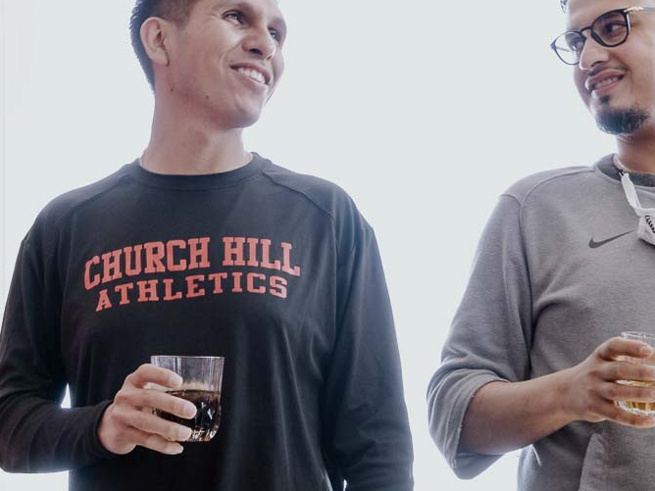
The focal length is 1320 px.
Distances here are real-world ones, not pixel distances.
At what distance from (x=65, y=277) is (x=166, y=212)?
0.58 ft

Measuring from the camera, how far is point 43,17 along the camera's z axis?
401cm

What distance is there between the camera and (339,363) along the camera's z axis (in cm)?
187

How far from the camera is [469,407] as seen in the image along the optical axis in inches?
74.1

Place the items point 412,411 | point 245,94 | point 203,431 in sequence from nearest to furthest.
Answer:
point 203,431 → point 245,94 → point 412,411

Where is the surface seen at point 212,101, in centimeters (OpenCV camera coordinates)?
(-17, -22, 197)

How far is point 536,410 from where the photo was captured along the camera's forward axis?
1.78 metres

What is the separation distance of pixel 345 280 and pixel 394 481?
0.98 feet

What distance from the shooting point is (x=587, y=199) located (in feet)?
6.76

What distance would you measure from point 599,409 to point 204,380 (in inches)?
19.5

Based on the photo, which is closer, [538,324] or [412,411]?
[538,324]

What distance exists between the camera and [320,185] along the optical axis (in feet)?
6.47

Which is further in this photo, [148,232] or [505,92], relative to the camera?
[505,92]

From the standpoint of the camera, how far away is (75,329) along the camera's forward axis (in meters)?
1.86

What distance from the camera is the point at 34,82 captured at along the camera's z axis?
3971 mm

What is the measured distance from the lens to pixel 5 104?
376 centimetres

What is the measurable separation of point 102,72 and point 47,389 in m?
2.21

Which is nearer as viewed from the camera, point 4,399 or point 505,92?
point 4,399

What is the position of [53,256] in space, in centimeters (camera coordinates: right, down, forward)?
(-41, 2, 194)

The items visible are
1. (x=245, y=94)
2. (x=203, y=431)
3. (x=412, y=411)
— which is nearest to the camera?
(x=203, y=431)

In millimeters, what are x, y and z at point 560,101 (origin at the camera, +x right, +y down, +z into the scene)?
(717, -447, 4180)

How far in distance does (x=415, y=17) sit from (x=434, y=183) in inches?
21.2

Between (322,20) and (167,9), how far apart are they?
2.07m
